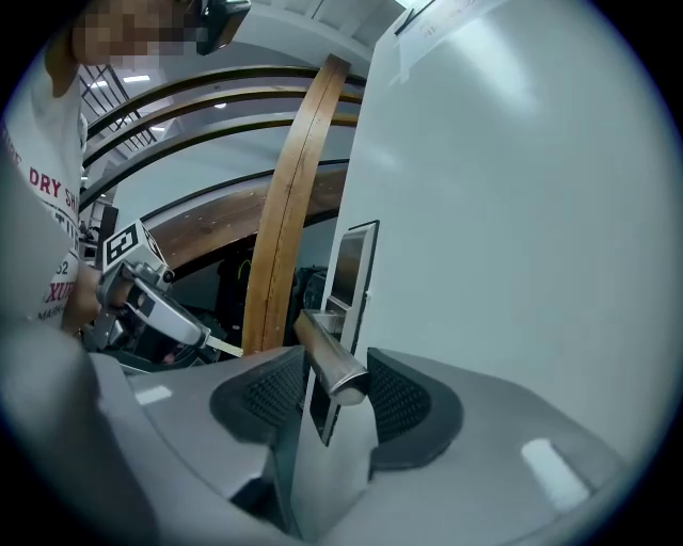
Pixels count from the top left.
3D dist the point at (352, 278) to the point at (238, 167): 2184 millimeters
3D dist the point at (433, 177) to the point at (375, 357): 151 millimeters
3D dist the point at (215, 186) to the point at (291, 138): 1661 millimeters
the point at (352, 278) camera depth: 190 millimeters
